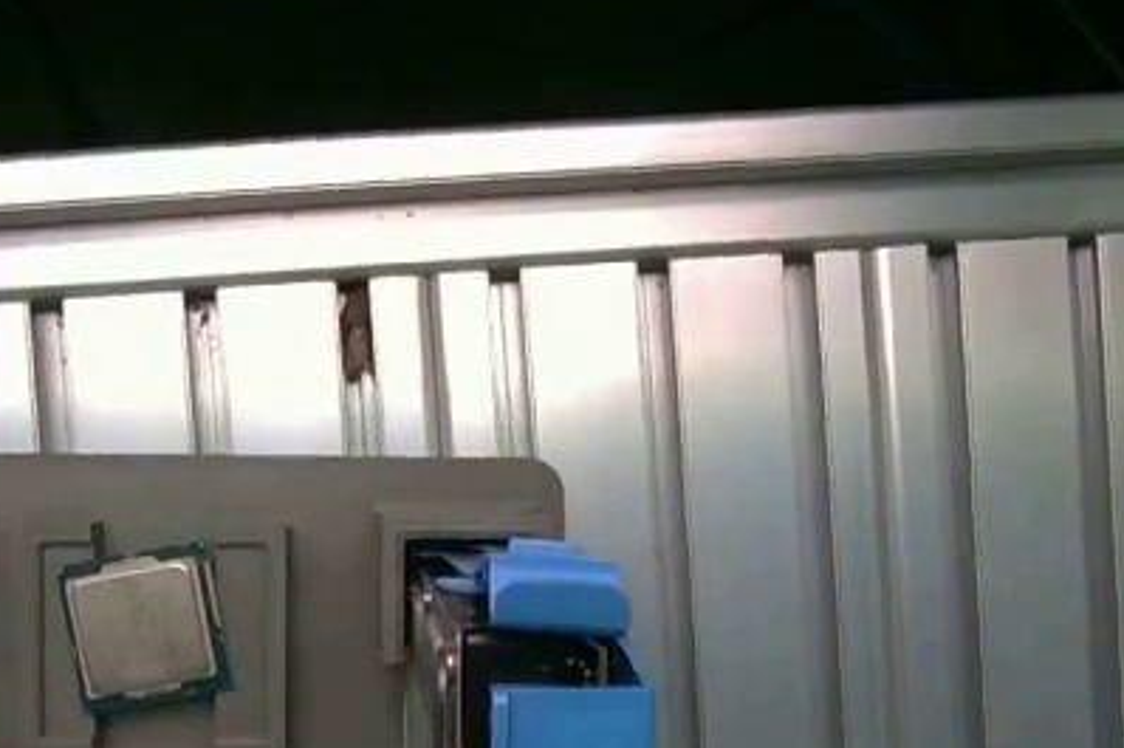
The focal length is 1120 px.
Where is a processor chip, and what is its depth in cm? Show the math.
Location: (142, 611)
Edges: (133, 554), (157, 701)
Apparent size = sqrt((157 - 133)^2 + (701 - 554)^2) = 149 px
True size ≈ 3.7 cm
Distance = focal length * true size / apparent size = 1120 * 3.7 / 149 = 27.8 cm
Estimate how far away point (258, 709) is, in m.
0.279
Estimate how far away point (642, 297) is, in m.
0.301
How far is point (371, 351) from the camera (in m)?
0.296
